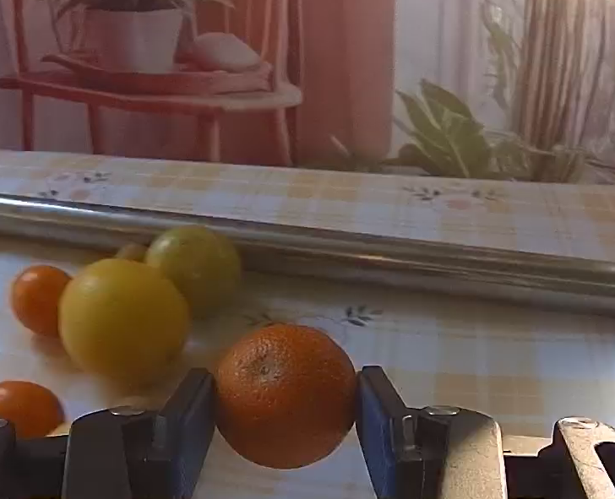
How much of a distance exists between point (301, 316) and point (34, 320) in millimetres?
134

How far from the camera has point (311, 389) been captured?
130mm

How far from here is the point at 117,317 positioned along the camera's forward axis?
25.0cm

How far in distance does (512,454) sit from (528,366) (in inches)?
8.08

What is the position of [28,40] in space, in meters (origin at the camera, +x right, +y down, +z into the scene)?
(-0.394, -0.296, 0.799)

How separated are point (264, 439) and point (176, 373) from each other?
0.163m

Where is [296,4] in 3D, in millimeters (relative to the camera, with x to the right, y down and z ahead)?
(-12, -278, 682)

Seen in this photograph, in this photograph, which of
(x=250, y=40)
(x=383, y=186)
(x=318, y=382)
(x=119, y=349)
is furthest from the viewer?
(x=250, y=40)

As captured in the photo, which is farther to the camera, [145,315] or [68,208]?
[68,208]

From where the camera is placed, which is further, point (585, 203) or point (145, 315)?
point (585, 203)

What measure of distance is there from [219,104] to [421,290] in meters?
0.520

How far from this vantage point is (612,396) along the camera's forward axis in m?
0.257

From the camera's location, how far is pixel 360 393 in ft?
0.425

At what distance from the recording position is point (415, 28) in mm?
658

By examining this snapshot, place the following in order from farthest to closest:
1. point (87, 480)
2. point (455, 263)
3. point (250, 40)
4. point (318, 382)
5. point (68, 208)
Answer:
1. point (250, 40)
2. point (68, 208)
3. point (455, 263)
4. point (318, 382)
5. point (87, 480)

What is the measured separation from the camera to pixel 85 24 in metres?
0.760

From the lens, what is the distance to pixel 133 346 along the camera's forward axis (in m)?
0.251

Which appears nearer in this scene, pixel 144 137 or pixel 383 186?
pixel 383 186

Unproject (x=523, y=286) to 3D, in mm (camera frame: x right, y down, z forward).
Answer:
(108, 19, 304)

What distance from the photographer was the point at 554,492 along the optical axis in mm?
85

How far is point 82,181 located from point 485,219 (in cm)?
29.6

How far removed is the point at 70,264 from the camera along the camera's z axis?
0.358m

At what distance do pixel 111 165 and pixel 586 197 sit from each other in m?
0.368
